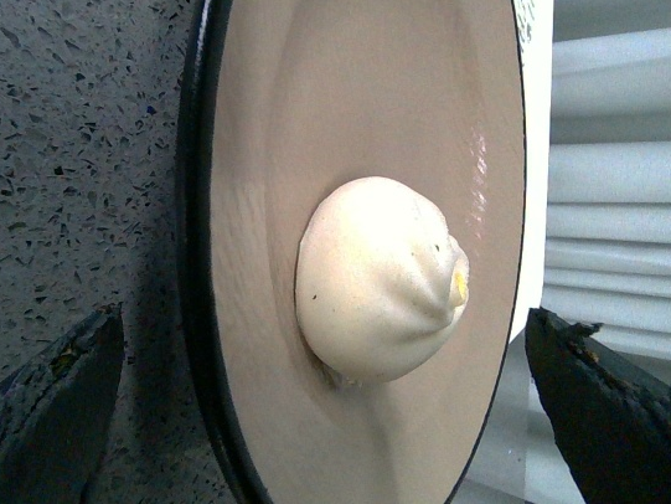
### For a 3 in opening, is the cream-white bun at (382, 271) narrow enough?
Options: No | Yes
Yes

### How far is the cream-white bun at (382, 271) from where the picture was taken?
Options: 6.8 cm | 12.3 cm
12.3 cm

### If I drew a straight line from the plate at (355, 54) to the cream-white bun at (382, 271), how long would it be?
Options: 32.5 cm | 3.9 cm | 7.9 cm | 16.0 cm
7.9 cm

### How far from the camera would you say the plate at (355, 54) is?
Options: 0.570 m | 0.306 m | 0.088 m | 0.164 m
0.164 m

